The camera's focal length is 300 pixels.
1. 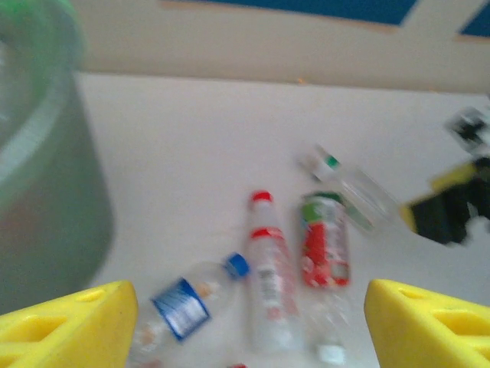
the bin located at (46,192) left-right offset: left by 11.5 centimetres
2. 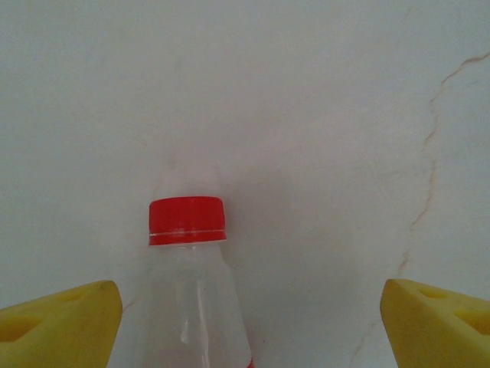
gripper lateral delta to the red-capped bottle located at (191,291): left by 2.2 centimetres
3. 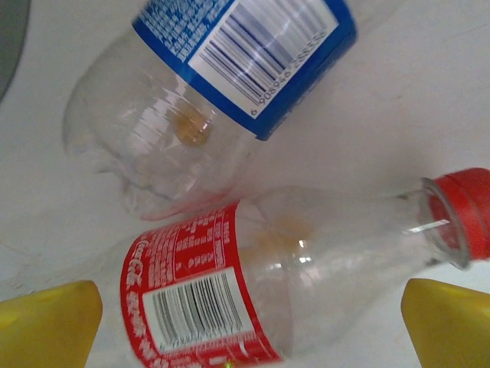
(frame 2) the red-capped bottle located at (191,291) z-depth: 11.4 centimetres
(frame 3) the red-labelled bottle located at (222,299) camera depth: 9.1 centimetres
